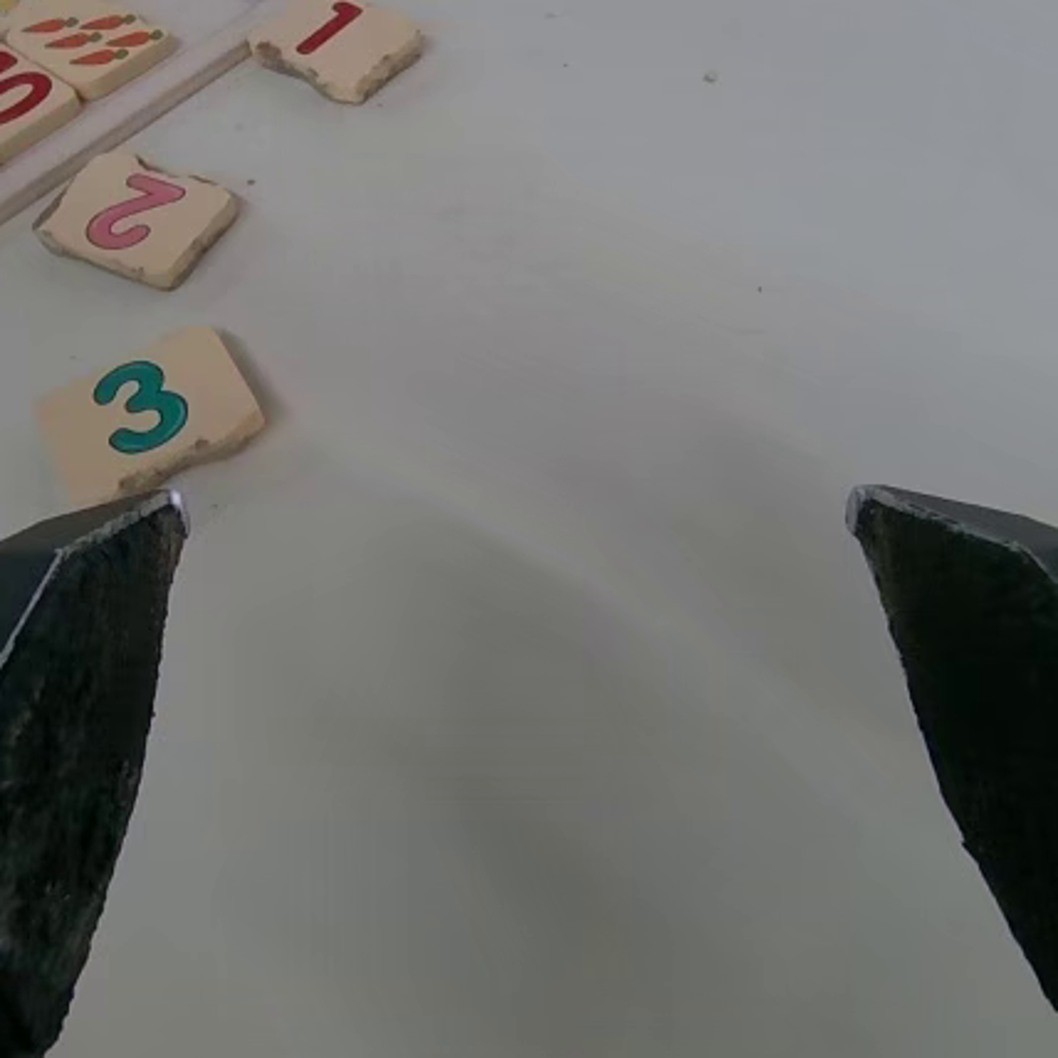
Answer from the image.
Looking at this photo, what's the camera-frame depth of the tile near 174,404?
about 17.1 cm
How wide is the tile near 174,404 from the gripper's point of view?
about 3.6 cm
